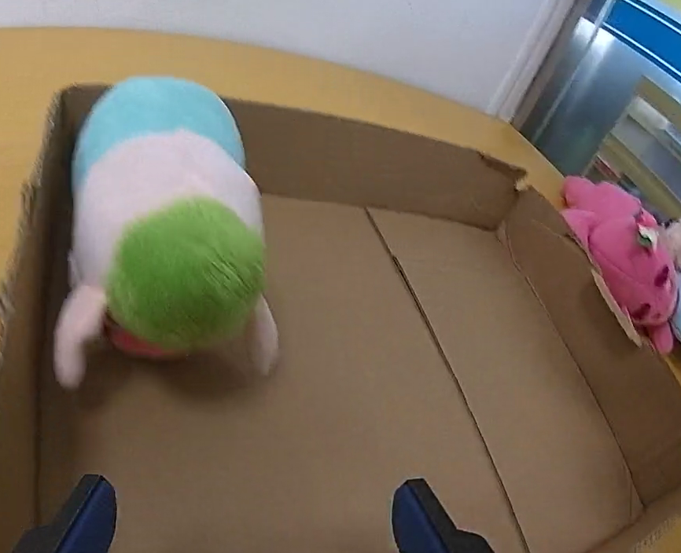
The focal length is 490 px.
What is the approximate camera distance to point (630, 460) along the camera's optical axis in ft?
1.080

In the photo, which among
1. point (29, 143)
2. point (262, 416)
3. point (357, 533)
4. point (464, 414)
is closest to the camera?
point (357, 533)

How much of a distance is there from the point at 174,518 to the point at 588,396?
0.344m

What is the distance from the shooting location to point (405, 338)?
0.318 m

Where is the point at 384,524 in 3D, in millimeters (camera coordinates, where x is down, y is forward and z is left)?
(118, 213, -25)

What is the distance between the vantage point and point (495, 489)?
0.842ft

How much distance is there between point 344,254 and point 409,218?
0.102m

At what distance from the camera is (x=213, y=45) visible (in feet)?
2.177

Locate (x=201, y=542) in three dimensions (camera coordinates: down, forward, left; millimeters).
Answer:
(108, 171, 54)

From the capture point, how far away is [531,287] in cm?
44.6

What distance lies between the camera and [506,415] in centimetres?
30.6

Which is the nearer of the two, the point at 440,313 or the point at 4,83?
the point at 440,313

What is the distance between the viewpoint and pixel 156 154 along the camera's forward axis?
177 millimetres

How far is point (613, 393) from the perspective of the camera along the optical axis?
355mm

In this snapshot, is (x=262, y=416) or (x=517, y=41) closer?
(x=262, y=416)

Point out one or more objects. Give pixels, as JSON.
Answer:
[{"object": "plush toy", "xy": [167, 233]}]

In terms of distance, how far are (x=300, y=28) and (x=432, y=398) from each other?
683 mm

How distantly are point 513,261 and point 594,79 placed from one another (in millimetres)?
716
